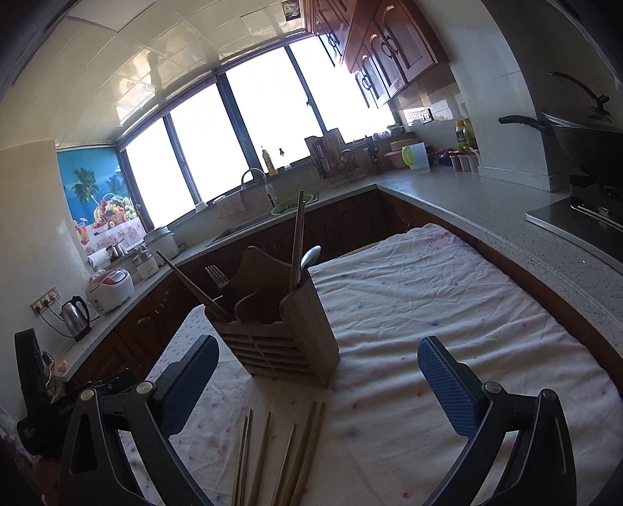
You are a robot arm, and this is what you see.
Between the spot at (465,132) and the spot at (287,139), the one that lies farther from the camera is the spot at (287,139).
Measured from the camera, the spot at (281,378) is 31.5 cm away.
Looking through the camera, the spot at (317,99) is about 164.8 cm away.
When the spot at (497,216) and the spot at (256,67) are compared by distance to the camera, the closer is the spot at (497,216).
